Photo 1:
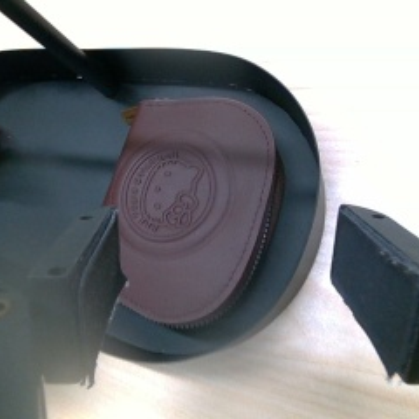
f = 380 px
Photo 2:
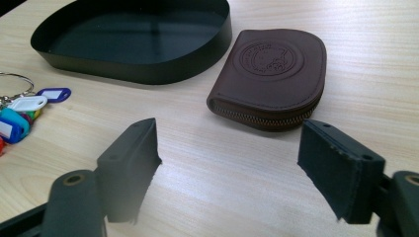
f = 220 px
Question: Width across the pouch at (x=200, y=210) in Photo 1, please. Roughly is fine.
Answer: 82 mm

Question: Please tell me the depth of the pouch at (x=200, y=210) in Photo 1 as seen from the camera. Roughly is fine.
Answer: 171 mm

